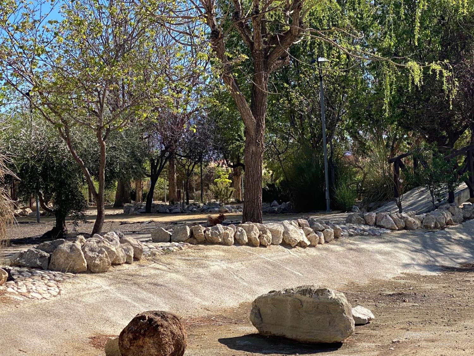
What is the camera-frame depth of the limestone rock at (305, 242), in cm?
1006.2
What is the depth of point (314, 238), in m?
10.23
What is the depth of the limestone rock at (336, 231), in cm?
1104.7
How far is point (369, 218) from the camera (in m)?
12.48
